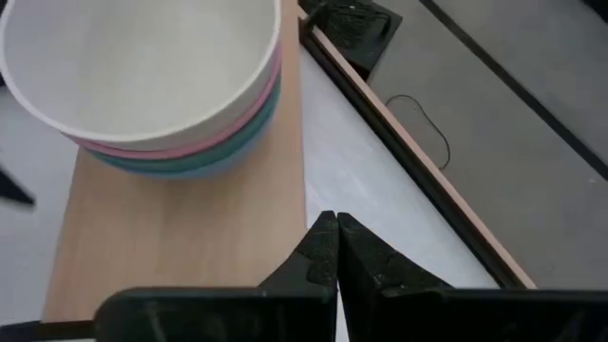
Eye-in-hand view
required lateral move for the shelf board located at (285, 218) ... Left.
